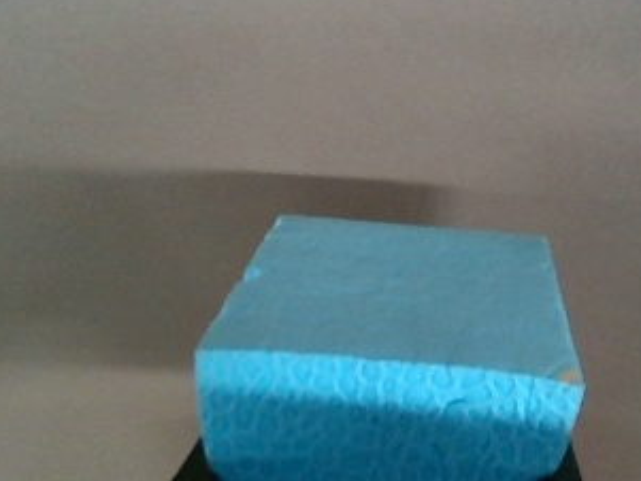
(1) Can you see whether point x=216, y=413 or point x=126, y=75 is farther from the camera?
[1] point x=126, y=75
[2] point x=216, y=413
Solution: 1
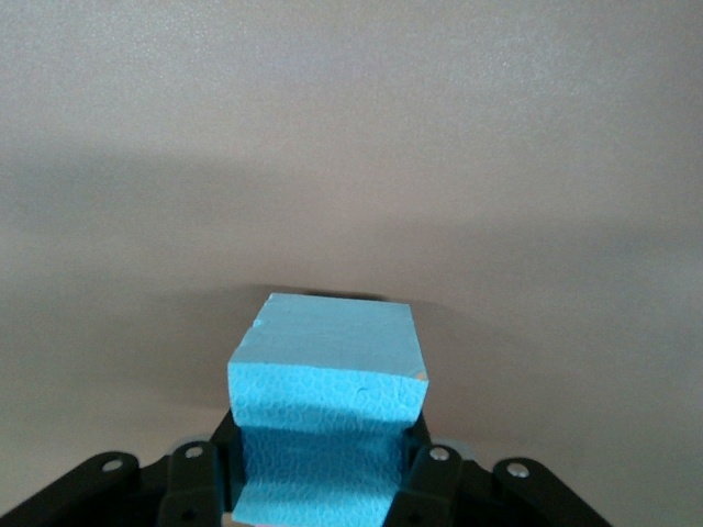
(2) Can you see whether point x=524, y=403 or point x=423, y=33 is farther from the camera?
[1] point x=423, y=33
[2] point x=524, y=403
Solution: 2
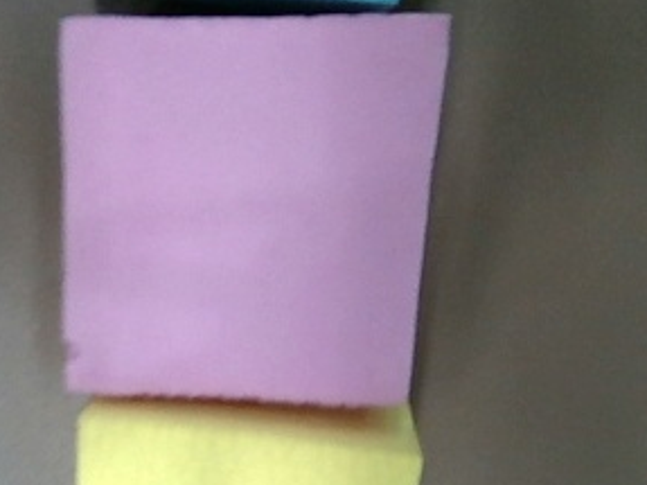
(3) Can you see whether point x=361, y=267 or point x=37, y=10 is farther from the camera?
[1] point x=361, y=267
[2] point x=37, y=10
Solution: 2
